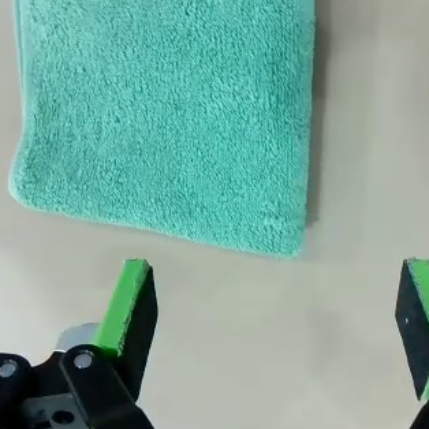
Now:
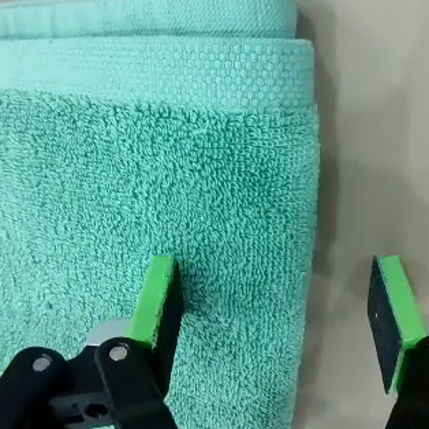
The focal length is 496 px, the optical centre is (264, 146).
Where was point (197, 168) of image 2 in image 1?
out of view
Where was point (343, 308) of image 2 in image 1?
[341, 91]
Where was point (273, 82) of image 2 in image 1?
out of view
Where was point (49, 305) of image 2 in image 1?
[117, 119]
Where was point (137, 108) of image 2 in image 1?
out of view
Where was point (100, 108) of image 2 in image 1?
out of view
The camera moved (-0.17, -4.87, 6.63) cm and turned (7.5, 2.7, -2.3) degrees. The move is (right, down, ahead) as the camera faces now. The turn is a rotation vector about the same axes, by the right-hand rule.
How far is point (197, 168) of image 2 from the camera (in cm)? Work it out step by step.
Same point in image 1: out of view, so can't triangulate
Depth ~ 13.9 cm
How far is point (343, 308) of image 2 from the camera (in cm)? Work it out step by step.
Same point in image 1: (341, 91)
Lens distortion: too large to triangulate
Depth ~ 15.9 cm
